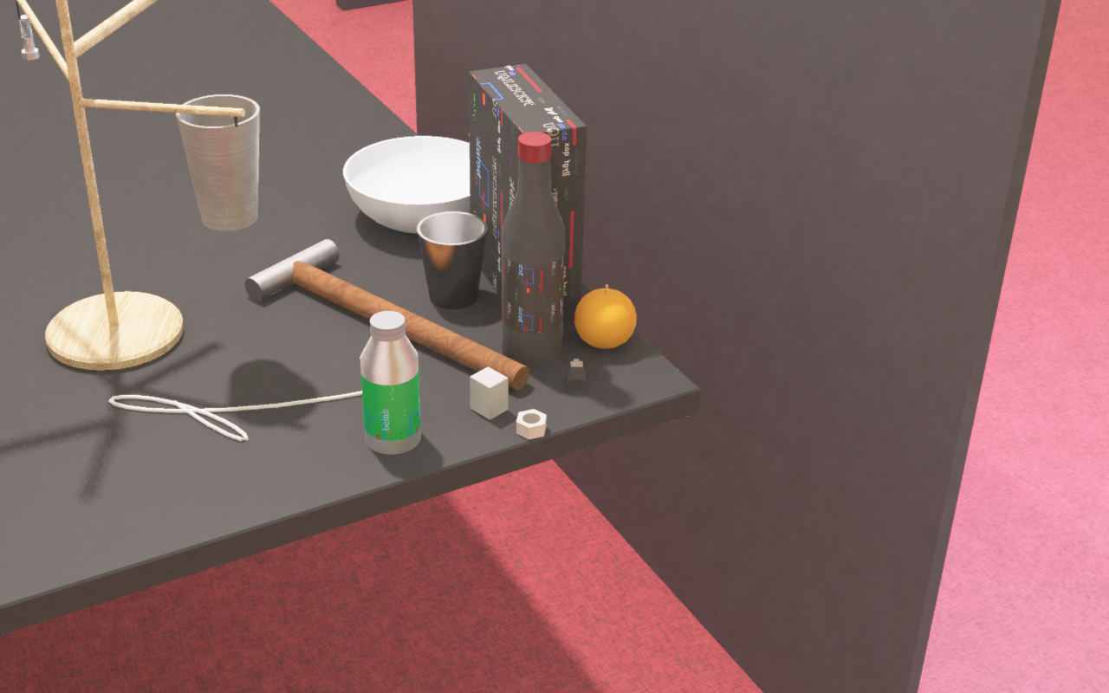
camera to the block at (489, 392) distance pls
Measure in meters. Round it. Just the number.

1.4

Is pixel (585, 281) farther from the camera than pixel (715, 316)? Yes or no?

yes

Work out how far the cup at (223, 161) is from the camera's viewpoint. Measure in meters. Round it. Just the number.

1.4

